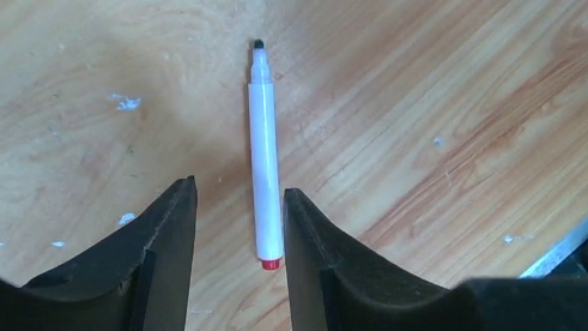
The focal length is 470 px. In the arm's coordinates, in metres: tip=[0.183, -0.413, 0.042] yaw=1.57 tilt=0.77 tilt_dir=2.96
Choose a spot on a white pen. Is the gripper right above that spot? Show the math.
White pen: pixel (268, 217)
Spot straight below the gripper: (225, 174)
Error right in the picture: about 0.016 m
Error up in the picture: about -0.016 m
Picture right, in the arm's axes = (cos(yaw), sin(yaw)) = (cos(1.57), sin(1.57)) = (0.001, 1.000)
Picture up, in the arm's axes = (-sin(yaw), cos(yaw)) = (-1.000, 0.001)
Move = error right * picture right + error up * picture up = 0.016 * (0.001, 1.000) + (-0.016) * (-1.000, 0.001) = (0.016, 0.016) m
Goal = tip + move = (0.183, -0.413) + (0.016, 0.016) = (0.199, -0.397) m
Distance to move = sqrt(0.016^2 + 0.016^2) = 0.023 m
Lined up (within 0.02 m)? 0.023 >= 0.02, so no
